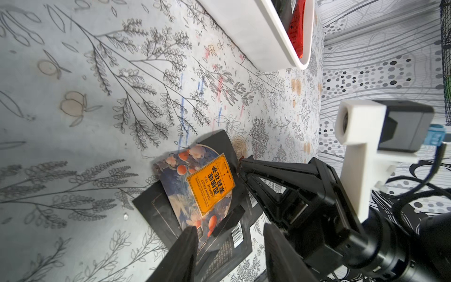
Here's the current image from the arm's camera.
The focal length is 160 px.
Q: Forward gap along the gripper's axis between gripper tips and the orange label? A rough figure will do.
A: 6 centimetres.
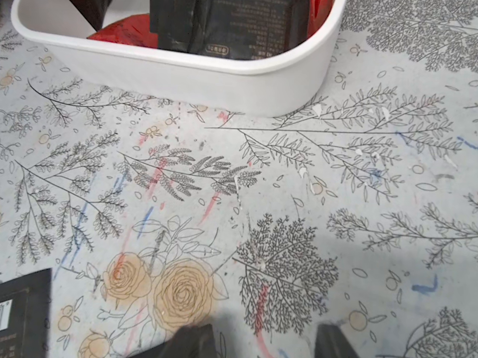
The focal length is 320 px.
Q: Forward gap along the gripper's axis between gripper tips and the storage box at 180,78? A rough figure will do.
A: 14 centimetres.
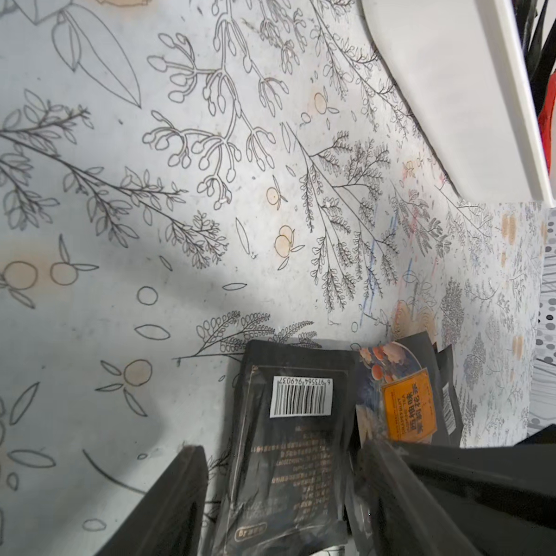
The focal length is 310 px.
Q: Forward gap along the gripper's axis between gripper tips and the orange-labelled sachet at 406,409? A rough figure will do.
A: 7 centimetres.
